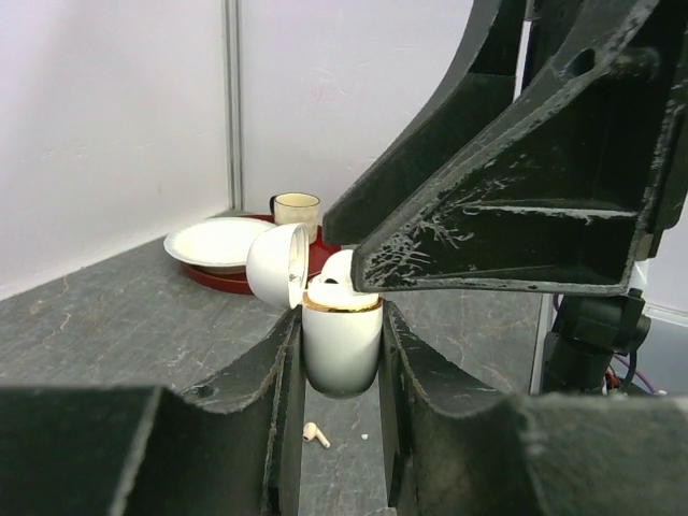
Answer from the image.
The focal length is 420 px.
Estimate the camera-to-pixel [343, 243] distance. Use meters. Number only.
0.159

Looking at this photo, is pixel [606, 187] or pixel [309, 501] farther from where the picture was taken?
pixel [309, 501]

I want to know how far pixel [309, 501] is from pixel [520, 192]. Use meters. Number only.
0.351

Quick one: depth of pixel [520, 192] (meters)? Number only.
0.119

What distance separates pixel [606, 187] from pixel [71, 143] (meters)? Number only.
0.768

